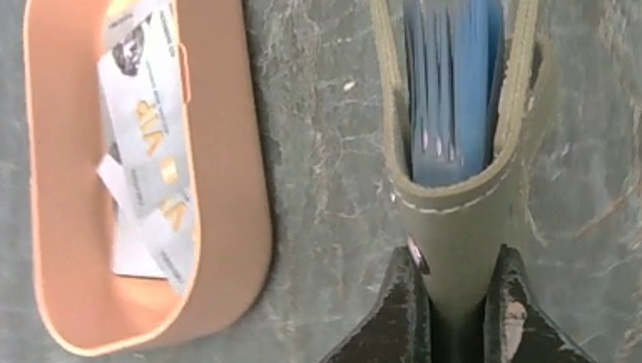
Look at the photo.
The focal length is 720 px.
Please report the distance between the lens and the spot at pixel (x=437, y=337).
Around 94 millimeters.
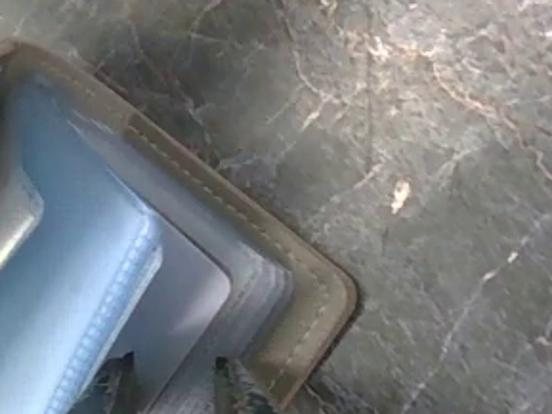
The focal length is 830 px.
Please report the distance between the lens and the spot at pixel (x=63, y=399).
Around 125 millimeters.
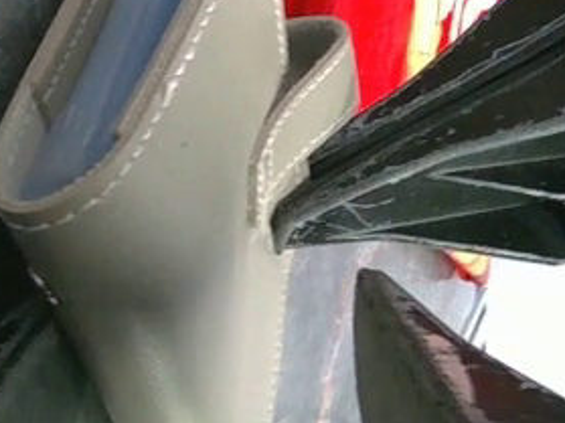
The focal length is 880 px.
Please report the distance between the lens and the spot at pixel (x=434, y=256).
Around 468 millimeters.
